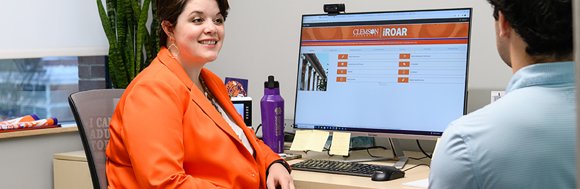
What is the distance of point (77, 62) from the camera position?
2976 millimetres

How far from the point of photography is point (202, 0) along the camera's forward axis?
1.75 m

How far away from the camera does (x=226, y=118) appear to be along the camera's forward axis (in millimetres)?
1883

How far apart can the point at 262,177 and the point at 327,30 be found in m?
0.66

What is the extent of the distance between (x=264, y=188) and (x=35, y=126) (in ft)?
4.71

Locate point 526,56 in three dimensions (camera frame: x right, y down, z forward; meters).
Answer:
(0.37, -0.06, 0.90)

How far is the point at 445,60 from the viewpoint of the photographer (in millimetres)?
1944

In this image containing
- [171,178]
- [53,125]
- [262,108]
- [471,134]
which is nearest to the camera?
[471,134]

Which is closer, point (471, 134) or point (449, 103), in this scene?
point (471, 134)

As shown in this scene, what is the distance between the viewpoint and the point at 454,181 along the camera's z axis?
34.2 inches

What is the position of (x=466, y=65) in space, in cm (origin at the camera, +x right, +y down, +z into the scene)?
(57, -9, 190)

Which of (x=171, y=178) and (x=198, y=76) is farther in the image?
(x=198, y=76)

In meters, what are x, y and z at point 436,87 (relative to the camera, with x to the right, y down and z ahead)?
(0.49, -0.02, 1.94)

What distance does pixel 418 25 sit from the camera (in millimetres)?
1999

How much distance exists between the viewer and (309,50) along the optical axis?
2217mm

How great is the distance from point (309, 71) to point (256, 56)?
61cm

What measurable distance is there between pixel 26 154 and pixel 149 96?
1493mm

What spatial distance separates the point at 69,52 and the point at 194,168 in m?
1.59

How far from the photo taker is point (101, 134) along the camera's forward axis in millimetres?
1623

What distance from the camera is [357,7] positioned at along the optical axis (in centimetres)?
247

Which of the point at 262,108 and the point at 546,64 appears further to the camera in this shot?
the point at 262,108

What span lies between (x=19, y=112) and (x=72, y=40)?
0.43 metres

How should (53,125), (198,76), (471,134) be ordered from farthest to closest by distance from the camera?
(53,125) → (198,76) → (471,134)
